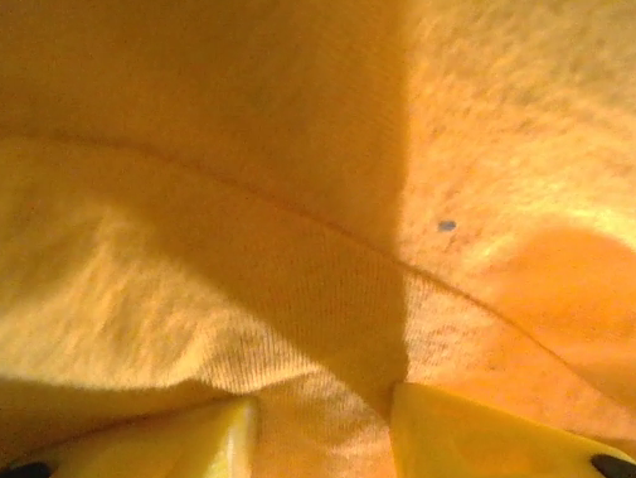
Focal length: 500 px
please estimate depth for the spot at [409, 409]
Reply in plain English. Roughly 8.1 cm.
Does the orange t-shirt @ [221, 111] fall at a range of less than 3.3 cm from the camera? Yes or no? no
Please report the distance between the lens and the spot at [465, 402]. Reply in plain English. Roughly 8.1 cm.
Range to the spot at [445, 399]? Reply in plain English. The camera is 8.3 cm from the spot at [445, 399].
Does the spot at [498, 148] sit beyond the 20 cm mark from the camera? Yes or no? no
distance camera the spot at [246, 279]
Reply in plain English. Close to 7.5 cm.
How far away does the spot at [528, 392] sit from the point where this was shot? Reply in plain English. I'd say 10.6 cm.
